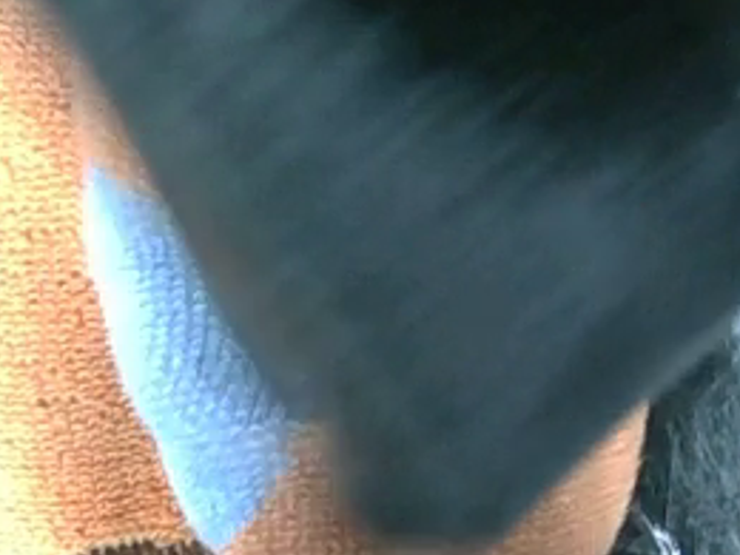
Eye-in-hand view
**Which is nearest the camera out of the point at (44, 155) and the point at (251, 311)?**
point at (251, 311)

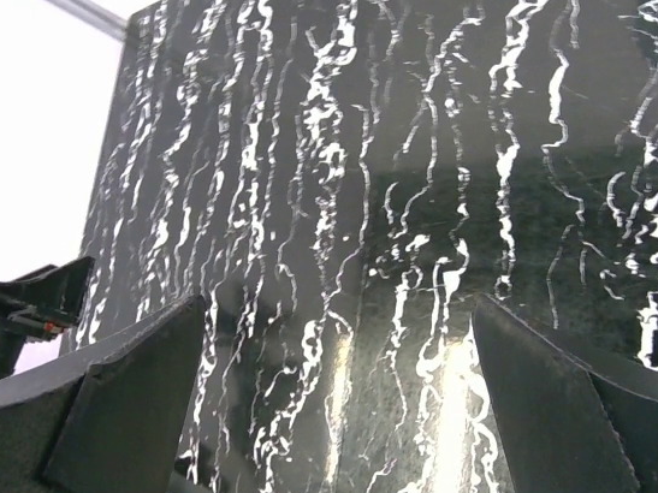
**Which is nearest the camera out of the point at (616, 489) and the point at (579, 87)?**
point at (616, 489)

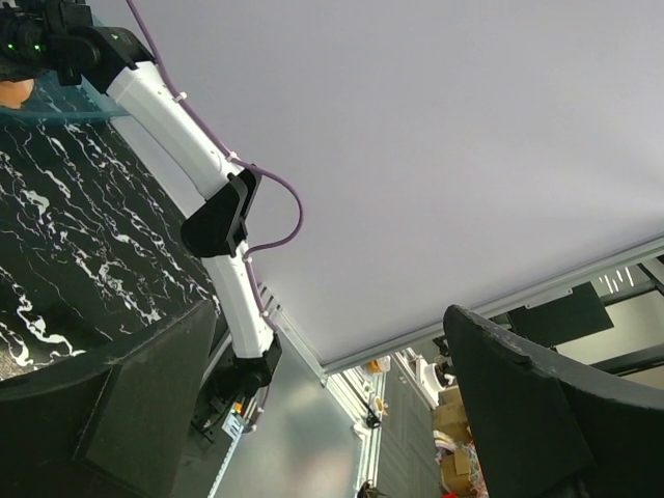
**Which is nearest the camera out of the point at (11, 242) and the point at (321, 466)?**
point at (11, 242)

